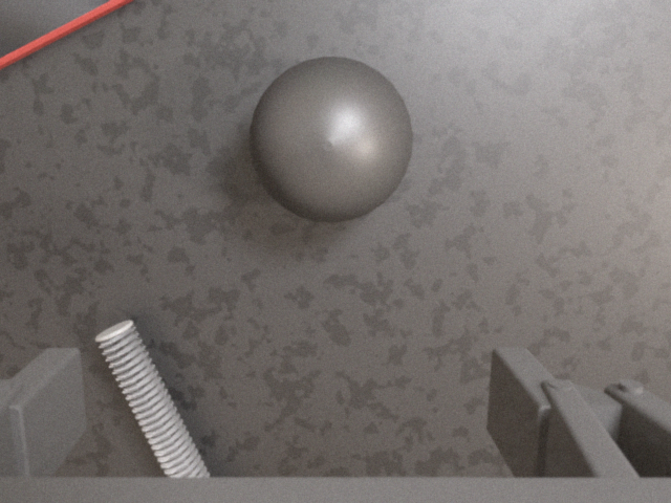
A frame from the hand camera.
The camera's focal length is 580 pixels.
[INFO] d(the ball near [330, 139], the bolt near [150, 401]): 0.162 m
[INFO] d(the surface at [19, 78], the surface at [166, 132]): 0.074 m
[INFO] d(the surface at [405, 275], the surface at [212, 292]): 0.097 m
[INFO] d(the surface at [576, 179], the surface at [194, 373]): 0.210 m
[INFO] proximity winner the bolt near [150, 401] vs the ball near [330, 139]: the ball
